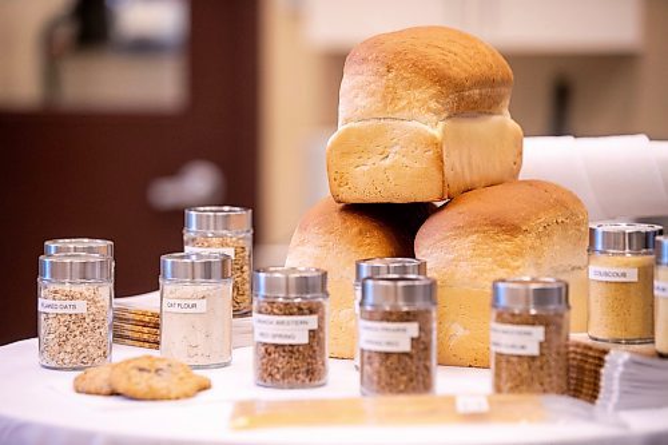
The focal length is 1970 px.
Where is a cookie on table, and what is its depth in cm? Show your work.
Location: (156, 378)
Endpoints: (111, 376), (210, 382)
Span in the image = √((210 - 111)² + (382 - 376)²) = 99 px
True span ≈ 7.4 cm
Distance from the camera = focal length × true span / span in the image = 1970 × 7.4 / 99 = 147.3 cm
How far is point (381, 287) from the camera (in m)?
1.44
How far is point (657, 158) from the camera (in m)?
1.90
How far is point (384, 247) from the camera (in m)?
1.64
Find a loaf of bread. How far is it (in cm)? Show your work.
Location: (422, 119)
Endpoints: (327, 166), (512, 75)
Span in the image = √((512 - 327)² + (166 - 75)²) = 206 px
True span ≈ 17.1 cm
Distance from the camera = focal length × true span / span in the image = 1970 × 17.1 / 206 = 163.5 cm
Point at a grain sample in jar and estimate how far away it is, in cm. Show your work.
Location: (397, 336)
Endpoints: (396, 393), (398, 275)
Span in the image = √((398 - 396)² + (393 - 275)²) = 118 px
True span ≈ 8.6 cm
Distance from the camera = focal length × true span / span in the image = 1970 × 8.6 / 118 = 143.6 cm
